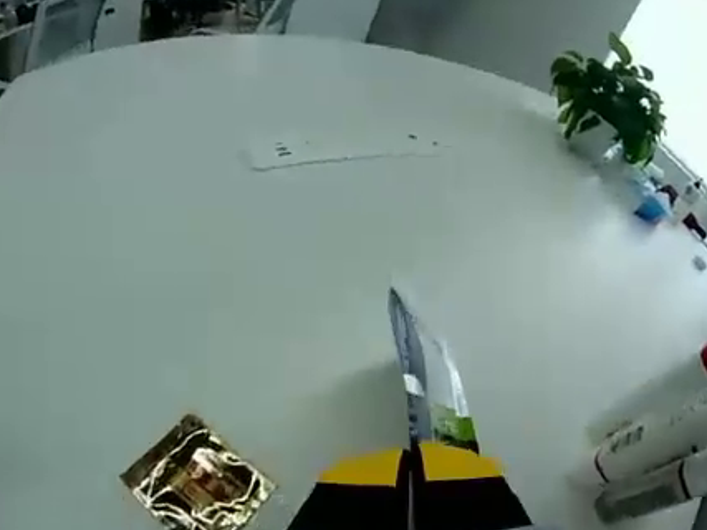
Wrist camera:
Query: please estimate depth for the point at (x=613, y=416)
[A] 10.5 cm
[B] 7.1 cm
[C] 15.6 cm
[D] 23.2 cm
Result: [D]
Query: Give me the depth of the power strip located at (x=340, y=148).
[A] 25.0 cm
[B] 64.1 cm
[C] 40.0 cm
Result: [C]
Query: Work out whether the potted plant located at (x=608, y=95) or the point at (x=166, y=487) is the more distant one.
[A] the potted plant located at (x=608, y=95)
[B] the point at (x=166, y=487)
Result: [A]
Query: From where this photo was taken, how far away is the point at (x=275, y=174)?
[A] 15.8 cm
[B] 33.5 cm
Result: [B]
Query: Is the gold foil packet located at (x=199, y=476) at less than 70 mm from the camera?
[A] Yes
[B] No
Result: [B]
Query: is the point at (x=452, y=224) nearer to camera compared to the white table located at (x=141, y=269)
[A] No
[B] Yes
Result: [A]
